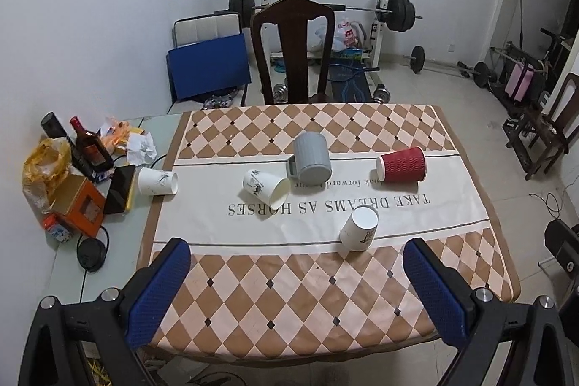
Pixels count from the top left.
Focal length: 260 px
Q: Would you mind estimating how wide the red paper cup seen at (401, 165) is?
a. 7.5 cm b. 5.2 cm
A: a. 7.5 cm
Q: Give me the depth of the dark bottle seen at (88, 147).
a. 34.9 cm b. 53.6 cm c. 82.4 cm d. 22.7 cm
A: b. 53.6 cm
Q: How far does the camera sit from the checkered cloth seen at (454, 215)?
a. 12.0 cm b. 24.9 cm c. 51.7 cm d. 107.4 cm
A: c. 51.7 cm
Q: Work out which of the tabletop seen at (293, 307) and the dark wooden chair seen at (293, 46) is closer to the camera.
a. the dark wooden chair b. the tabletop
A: b. the tabletop
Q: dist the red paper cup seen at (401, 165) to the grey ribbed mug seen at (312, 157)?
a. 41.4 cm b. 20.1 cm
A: b. 20.1 cm
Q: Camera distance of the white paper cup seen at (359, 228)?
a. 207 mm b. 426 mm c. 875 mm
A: b. 426 mm
